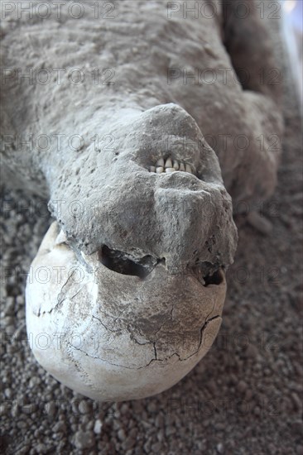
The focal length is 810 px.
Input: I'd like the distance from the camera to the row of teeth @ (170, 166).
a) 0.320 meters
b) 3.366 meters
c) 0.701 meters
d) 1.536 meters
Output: c) 0.701 meters
